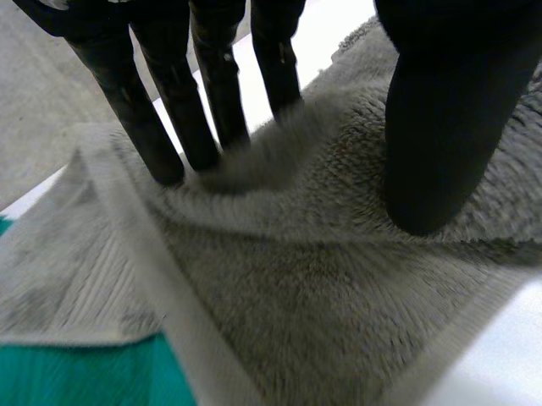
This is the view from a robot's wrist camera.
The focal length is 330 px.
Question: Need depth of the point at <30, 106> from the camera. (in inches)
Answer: The camera is 19.4in from the point at <30, 106>.

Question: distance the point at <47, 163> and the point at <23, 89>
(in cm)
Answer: Approximately 11.1cm.

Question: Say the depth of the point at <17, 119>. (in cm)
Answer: About 48.5cm from the camera.

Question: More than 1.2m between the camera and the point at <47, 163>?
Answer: No.

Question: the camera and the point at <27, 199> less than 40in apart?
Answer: Yes.

